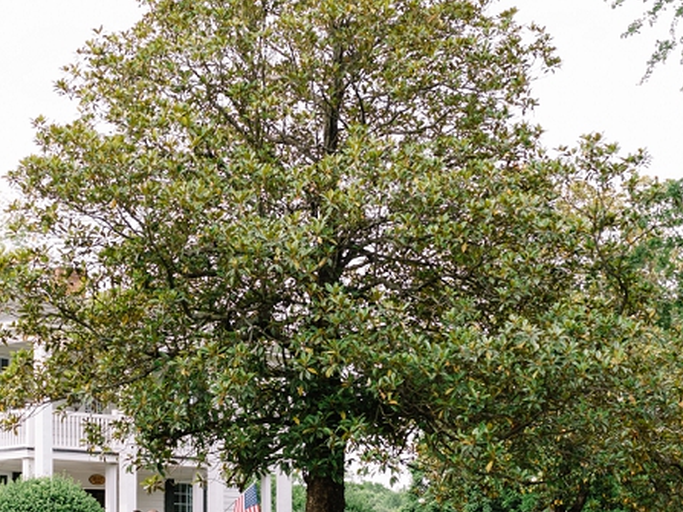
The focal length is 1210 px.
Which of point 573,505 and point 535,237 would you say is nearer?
point 535,237

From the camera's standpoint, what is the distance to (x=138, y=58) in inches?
619

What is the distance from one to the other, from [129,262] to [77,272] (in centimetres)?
105

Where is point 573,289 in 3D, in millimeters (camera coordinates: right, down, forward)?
(2901, 438, 15606)

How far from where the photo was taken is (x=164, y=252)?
46.9 feet

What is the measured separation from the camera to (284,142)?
53.5ft

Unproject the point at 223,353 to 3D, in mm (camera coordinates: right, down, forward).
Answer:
(-1317, 1092, 13494)

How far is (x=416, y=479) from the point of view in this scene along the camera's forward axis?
85.3 feet

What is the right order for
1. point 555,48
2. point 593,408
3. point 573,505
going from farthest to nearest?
point 573,505
point 555,48
point 593,408

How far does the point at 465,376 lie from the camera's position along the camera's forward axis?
13.2 metres

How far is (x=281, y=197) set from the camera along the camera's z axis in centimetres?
1474

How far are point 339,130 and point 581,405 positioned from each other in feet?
17.1

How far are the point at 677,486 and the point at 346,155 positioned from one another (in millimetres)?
11787

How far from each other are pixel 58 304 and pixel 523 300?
567 cm

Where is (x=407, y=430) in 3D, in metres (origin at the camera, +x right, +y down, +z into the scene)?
(0.84, 2.25, 15.68)

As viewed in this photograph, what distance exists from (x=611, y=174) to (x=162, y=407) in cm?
645

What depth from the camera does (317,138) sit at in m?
16.6

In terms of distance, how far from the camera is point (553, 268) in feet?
49.9

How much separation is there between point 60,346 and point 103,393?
851 millimetres

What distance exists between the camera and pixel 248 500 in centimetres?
2864

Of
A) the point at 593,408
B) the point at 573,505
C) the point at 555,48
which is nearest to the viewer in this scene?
the point at 593,408

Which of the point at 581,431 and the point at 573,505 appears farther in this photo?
the point at 573,505

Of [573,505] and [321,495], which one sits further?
[573,505]
